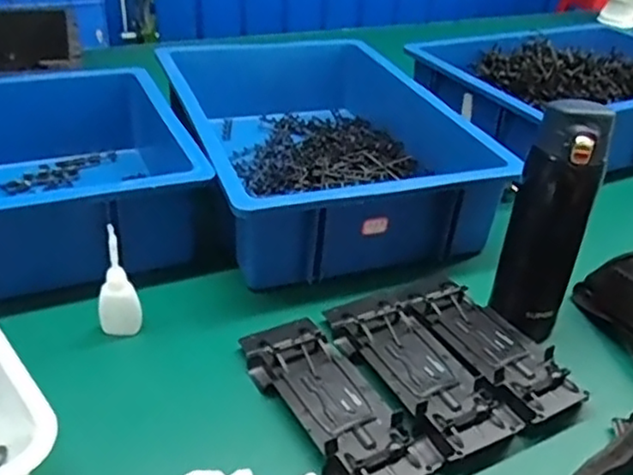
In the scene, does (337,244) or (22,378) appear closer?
(22,378)

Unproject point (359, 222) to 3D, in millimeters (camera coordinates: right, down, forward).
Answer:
(43, -15, 648)

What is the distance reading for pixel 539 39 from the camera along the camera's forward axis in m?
1.048

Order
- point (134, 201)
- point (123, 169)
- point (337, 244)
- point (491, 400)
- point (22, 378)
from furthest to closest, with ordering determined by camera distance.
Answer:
point (123, 169) > point (337, 244) > point (134, 201) > point (491, 400) > point (22, 378)

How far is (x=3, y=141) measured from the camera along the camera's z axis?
810 mm

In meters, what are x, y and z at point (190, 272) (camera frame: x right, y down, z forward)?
(-0.134, 0.037, 0.704)

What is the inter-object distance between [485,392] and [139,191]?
13.54 inches

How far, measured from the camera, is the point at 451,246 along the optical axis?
711 millimetres

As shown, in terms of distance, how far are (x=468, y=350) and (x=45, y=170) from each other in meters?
0.546

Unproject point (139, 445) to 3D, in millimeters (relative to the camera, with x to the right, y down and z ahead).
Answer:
(-150, 176, 556)

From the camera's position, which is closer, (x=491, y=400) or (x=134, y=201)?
(x=491, y=400)

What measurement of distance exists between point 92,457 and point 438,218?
391 mm

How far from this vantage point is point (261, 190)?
0.800m

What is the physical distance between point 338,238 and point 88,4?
1.789m

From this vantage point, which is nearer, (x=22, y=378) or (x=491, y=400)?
(x=22, y=378)

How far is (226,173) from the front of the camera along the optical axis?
2.025ft

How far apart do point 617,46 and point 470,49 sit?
8.75 inches

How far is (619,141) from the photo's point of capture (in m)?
0.904

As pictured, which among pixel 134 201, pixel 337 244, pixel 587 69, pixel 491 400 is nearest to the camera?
pixel 491 400

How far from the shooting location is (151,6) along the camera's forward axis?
244.9cm

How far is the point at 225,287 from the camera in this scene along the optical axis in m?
0.653

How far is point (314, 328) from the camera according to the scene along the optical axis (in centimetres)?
58.5

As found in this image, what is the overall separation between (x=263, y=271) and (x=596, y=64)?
670 mm
